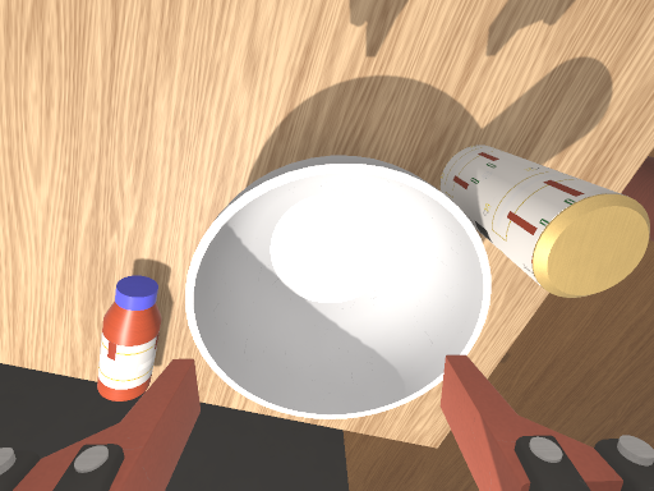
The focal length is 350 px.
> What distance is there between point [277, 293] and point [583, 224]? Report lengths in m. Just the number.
0.221
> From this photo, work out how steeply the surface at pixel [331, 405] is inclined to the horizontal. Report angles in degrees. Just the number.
89
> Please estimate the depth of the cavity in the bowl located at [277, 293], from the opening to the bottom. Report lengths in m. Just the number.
0.088
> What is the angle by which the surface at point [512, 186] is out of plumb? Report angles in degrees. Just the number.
0
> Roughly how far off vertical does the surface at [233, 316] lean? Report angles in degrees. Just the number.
18
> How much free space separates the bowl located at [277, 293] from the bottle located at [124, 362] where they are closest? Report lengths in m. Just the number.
0.062
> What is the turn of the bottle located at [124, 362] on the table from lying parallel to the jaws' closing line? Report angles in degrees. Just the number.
71
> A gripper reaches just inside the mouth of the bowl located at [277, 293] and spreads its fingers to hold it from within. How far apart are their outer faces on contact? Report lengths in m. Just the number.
0.178
